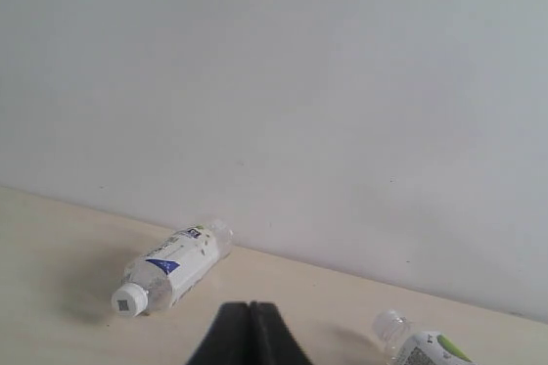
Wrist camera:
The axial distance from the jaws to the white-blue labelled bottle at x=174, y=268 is 13.1 in.
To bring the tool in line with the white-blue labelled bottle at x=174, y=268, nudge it left.
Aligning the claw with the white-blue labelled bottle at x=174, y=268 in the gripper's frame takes 3.0 in to the left and 6.1 in down.
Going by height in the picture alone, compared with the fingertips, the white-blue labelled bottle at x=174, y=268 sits higher.
